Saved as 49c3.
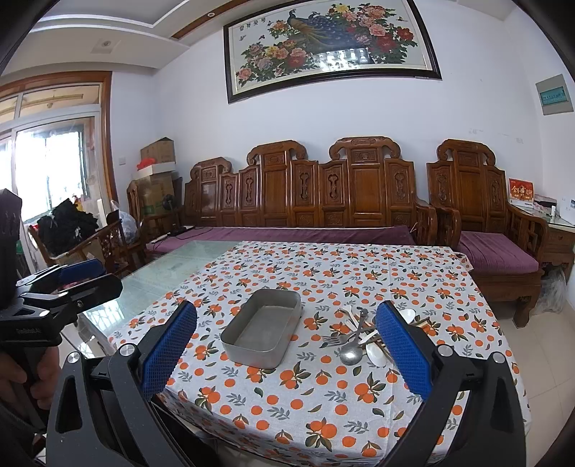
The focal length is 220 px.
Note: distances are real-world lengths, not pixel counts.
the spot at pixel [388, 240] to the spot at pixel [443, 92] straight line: 125.6 cm.
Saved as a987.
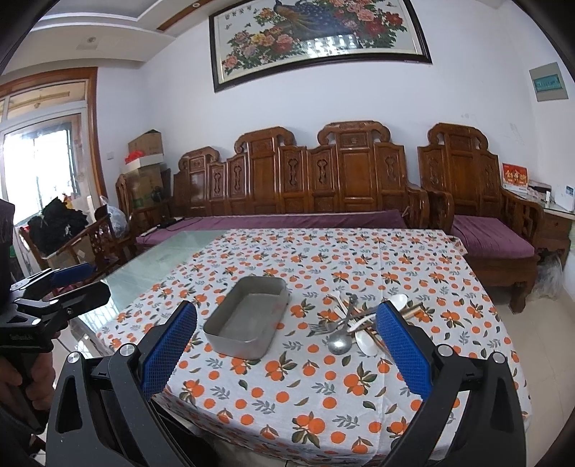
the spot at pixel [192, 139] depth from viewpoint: 188.6 cm.
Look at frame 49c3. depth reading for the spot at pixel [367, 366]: 35.1 cm.
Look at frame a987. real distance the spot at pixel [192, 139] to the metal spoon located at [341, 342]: 218.7 cm.
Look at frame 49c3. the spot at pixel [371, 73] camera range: 120.4 cm.
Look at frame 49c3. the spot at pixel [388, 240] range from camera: 121.4 cm.
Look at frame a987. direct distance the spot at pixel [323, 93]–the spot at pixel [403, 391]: 174.1 cm.
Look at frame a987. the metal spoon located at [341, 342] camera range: 37.8 cm.
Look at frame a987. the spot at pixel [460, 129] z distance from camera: 105.0 cm.
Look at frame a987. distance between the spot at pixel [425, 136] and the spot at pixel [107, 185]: 297.3 cm.
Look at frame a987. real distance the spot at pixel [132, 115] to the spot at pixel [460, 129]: 324.5 cm.
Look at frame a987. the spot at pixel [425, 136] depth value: 121.8 cm.
